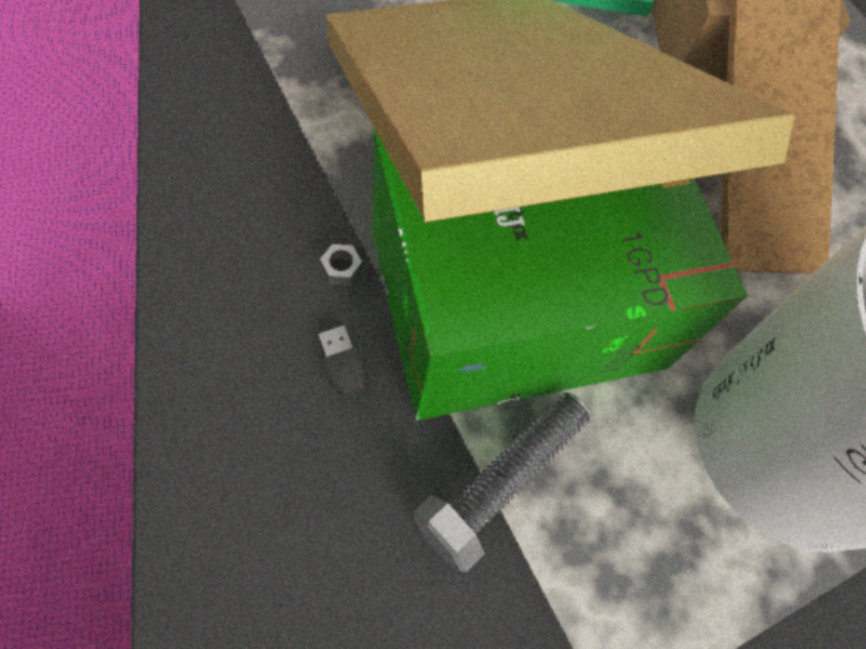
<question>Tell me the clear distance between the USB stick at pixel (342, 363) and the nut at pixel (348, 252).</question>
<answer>2.3 centimetres.</answer>
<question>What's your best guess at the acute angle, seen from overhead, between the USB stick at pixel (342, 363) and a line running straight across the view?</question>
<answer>68°.</answer>
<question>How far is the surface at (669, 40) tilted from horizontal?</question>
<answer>90°.</answer>
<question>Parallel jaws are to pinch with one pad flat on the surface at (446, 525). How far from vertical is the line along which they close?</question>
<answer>1°.</answer>
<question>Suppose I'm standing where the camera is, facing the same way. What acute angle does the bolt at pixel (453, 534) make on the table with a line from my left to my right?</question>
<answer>43°.</answer>
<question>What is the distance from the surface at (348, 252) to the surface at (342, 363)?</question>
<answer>5.4 centimetres.</answer>
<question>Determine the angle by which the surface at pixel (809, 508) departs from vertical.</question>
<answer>3°.</answer>
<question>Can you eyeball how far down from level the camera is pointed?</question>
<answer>66°.</answer>
